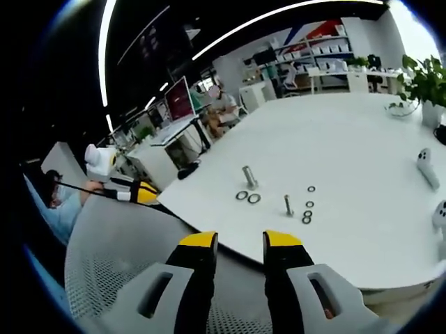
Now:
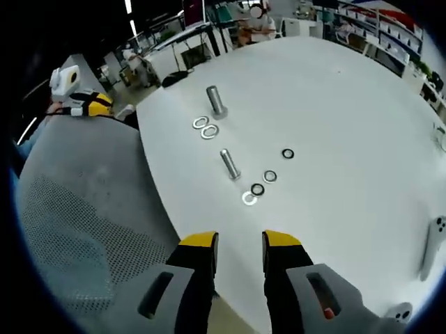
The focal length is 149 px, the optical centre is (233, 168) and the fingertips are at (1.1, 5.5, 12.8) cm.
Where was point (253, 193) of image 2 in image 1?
[305, 223]
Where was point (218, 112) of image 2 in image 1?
[252, 184]
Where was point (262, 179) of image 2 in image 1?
[306, 208]
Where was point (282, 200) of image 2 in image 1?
[325, 222]
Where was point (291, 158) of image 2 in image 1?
[314, 191]
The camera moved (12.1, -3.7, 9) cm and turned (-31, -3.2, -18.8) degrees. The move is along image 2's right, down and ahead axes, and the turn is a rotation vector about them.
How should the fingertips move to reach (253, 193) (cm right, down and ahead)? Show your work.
Same point in image 1: (305, 223)
Lens distortion: too large to triangulate
Estimated depth: about 19.1 cm
Right of the camera: about 2.5 cm
Down from the camera: about 3.4 cm
From the fingertips = (right, down, depth) - fingertips = (2.5, 3.4, 19.1) - (1.1, 5.5, 12.8) = (1.4, -2.1, 6.3) cm
Between the fingers? no
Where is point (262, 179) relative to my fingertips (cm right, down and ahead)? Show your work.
Same point in image 1: (306, 208)
Lens distortion: too large to triangulate
Estimated depth: about 19.9 cm
Right of the camera = (x - centre x) * depth / focal length = (262 - 233) * 19.9 / 149 = 3.9 cm
Down from the camera = (y - centre y) * depth / focal length = (179 - 168) * 19.9 / 149 = 1.5 cm
From the fingertips = (right, down, depth) - fingertips = (3.9, 1.5, 19.9) - (1.1, 5.5, 12.8) = (2.8, -4.0, 7.1) cm
Between the fingers? no
